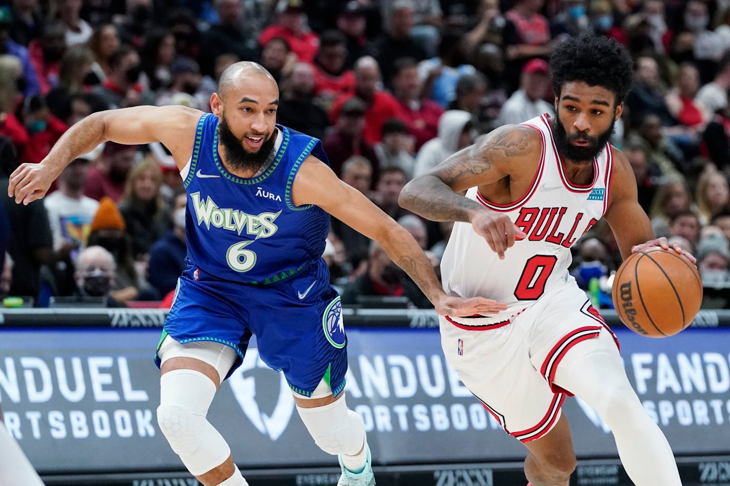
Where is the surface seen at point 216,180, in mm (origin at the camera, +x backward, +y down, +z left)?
(-9609, -285, 676)

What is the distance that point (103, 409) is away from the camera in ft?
40.3

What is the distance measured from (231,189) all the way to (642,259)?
6.16 feet

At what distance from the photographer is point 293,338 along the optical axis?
9984mm

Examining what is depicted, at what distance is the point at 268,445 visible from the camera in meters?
12.7

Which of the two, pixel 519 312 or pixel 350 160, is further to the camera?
pixel 350 160

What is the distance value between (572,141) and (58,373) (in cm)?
415

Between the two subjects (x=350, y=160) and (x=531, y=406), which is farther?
(x=350, y=160)

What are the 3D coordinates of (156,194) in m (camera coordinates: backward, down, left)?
(-17.95, -0.41, 1.78)

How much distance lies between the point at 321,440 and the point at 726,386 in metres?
4.39

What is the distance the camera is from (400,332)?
1345 cm

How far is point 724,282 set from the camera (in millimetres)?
15836

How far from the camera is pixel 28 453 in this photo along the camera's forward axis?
1187 centimetres

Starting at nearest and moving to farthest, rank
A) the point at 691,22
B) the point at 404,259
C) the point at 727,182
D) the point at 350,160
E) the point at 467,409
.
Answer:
the point at 404,259 → the point at 467,409 → the point at 350,160 → the point at 727,182 → the point at 691,22

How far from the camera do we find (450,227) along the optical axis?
61.9ft

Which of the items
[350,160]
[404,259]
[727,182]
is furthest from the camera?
[727,182]

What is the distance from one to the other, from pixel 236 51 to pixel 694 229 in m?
6.25

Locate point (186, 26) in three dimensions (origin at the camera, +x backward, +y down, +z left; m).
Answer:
(-22.66, -2.32, 1.91)

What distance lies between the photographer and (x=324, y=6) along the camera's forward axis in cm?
2611

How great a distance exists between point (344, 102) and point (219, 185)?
1142 cm

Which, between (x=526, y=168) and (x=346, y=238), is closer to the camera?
(x=526, y=168)

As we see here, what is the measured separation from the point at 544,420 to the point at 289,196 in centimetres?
158

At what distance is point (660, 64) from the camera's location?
93.4 ft
